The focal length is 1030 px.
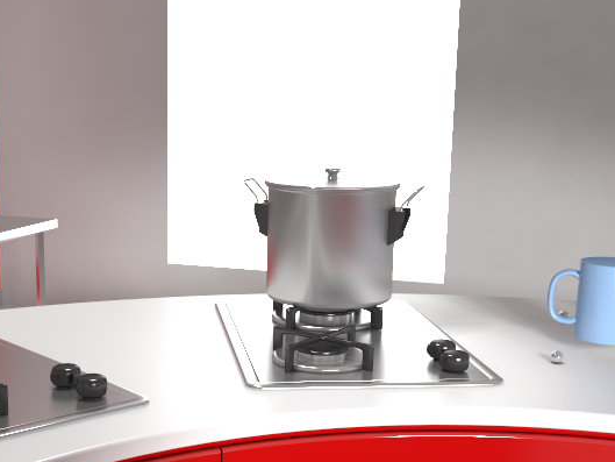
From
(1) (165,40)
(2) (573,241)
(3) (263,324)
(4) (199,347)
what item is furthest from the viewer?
(1) (165,40)

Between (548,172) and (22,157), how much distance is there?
266 cm

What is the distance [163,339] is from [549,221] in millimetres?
3604

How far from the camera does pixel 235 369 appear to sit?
1224mm

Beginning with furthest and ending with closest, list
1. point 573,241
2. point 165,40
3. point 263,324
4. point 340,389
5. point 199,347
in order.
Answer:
point 165,40, point 573,241, point 263,324, point 199,347, point 340,389

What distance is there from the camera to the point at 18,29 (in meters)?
5.30

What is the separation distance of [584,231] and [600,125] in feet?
1.53

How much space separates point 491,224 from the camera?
479cm

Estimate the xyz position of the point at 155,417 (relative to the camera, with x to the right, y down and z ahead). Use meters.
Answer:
(-0.16, 0.19, 1.04)

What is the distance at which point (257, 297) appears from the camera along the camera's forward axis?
5.40ft

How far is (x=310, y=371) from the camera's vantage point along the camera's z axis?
1200 millimetres

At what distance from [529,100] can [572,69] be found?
22 cm

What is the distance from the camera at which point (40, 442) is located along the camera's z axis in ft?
3.12

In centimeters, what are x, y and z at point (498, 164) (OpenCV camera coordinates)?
(86, -29, 475)

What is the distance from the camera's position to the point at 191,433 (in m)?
1.01

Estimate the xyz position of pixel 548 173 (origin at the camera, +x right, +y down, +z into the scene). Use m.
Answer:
(1.07, -0.25, 4.70)

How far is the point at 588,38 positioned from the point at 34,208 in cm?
286

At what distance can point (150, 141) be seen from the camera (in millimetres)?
5187

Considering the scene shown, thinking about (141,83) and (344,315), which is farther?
(141,83)

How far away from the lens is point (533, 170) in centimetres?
472

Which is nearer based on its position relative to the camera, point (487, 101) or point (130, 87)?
point (487, 101)

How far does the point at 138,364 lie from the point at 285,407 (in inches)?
9.2

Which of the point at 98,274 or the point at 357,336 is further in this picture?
the point at 98,274
